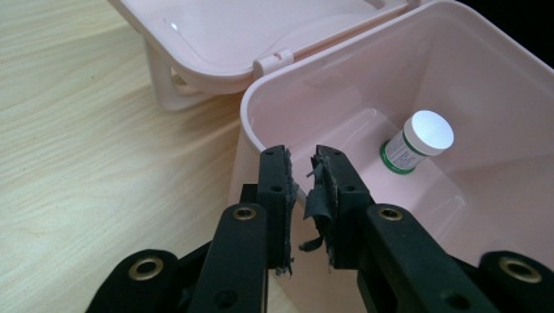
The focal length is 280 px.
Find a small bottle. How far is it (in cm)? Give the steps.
Location: (423, 138)
Endpoints: (391, 168), (443, 119)
Span in pixels = √((443 − 391)² + (168 − 119)²) = 71 px
Physical span ≈ 6.3 cm
Depth = focal length × physical span ÷ span in pixels = 280 × 6.3 ÷ 71 = 24.8 cm
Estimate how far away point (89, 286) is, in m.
0.182
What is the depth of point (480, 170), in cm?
25.8
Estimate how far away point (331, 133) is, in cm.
28.0
